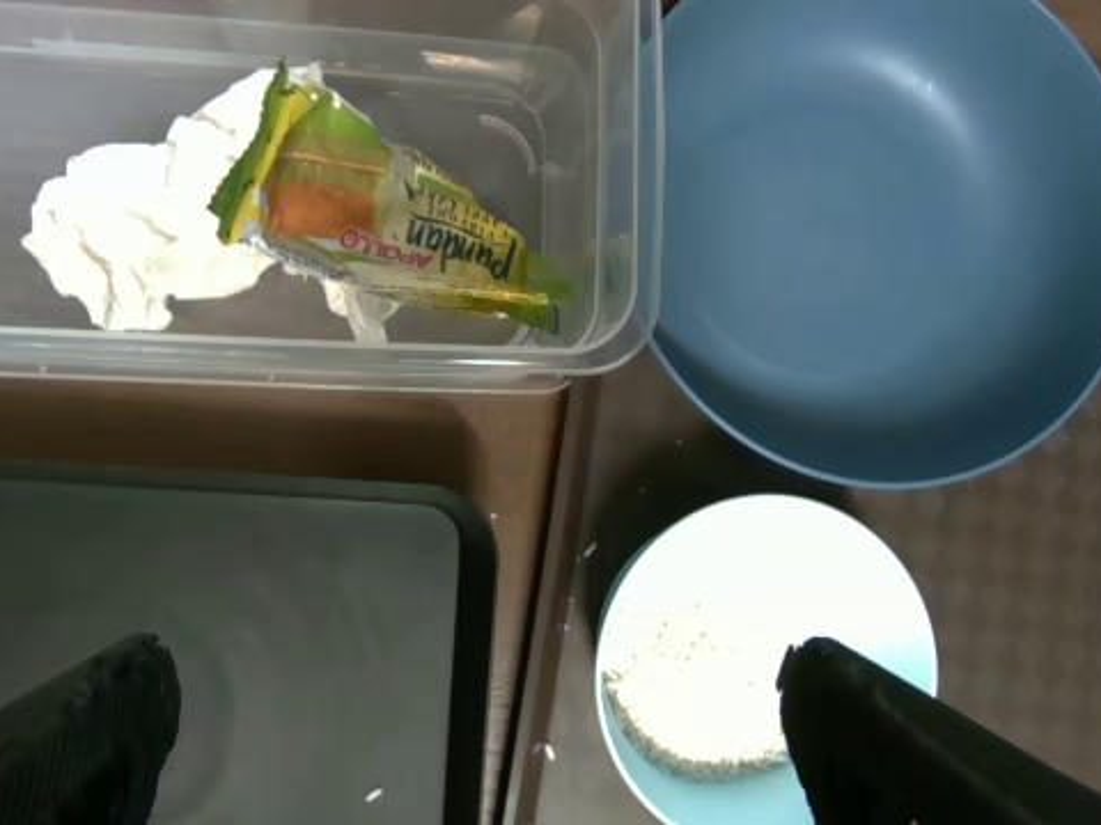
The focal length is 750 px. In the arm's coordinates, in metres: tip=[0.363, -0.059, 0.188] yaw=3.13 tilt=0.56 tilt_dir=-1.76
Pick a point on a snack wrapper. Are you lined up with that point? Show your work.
Snack wrapper: pixel (338, 198)
Spot straight below the gripper: (419, 545)
Offset right in the image ≈ -0.030 m
Offset up in the image ≈ 0.114 m
Image right, in the arm's axes = (cos(yaw), sin(yaw)) = (cos(3.13), sin(3.13)) = (-1.000, 0.012)
Image up, in the arm's axes = (-sin(yaw), cos(yaw)) = (-0.012, -1.000)
Move = offset right × image right + offset up × image up = -0.030 × (-1.000, 0.012) + 0.114 × (-0.012, -1.000) = (0.029, -0.114) m
Target = tip + move = (0.363, -0.059) + (0.029, -0.114) = (0.392, -0.173) m
Length of the move = √(0.029² + (-0.114)²) = 0.118 m
Lined up (within 0.02 m)? 0.118 ≥ 0.02, so no
